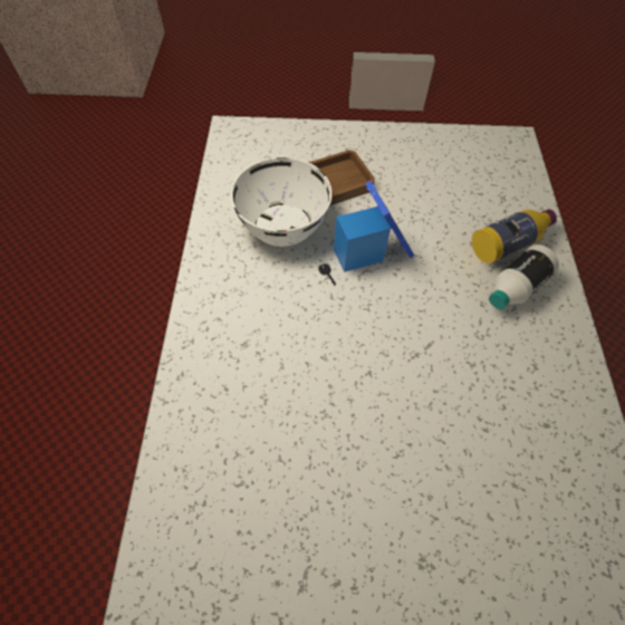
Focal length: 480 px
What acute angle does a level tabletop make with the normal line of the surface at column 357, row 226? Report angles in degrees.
90
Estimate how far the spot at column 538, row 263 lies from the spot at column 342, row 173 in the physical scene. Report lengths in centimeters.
40.1
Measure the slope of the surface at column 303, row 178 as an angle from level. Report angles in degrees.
71
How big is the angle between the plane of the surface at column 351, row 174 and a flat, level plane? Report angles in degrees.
0
